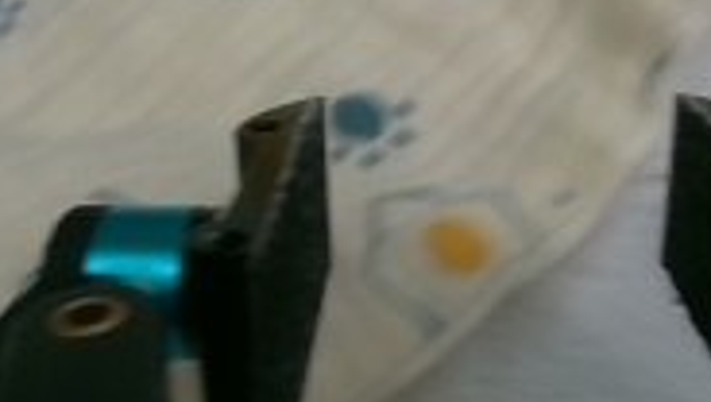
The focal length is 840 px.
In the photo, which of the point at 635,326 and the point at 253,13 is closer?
the point at 635,326

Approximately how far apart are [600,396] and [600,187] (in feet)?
0.108

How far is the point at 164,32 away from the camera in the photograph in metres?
0.174

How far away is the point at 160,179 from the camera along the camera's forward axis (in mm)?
154

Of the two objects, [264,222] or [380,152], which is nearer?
[264,222]

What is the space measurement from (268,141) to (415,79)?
73 millimetres

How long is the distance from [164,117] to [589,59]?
0.277 feet

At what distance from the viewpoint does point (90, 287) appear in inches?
2.85

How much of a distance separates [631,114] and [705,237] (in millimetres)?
61

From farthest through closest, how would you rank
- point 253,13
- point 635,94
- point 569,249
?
point 253,13
point 635,94
point 569,249

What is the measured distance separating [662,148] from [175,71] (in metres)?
0.095

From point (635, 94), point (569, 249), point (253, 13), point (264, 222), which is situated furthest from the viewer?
point (253, 13)

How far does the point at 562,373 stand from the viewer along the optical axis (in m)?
0.125

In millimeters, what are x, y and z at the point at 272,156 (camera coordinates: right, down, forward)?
(-9, -5, 91)

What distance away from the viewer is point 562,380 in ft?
0.408

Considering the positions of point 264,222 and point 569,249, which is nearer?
point 264,222

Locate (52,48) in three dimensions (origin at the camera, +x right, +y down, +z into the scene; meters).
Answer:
(-0.063, -0.032, 0.178)

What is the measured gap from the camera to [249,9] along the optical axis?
174mm

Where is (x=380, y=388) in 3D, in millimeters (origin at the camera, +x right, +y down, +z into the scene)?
(4, 27, 126)

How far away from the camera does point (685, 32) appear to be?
15.6cm

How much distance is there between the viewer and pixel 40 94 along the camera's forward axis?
17.3 centimetres

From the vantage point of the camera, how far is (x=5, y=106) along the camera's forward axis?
6.79 inches

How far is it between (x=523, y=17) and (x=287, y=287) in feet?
0.344
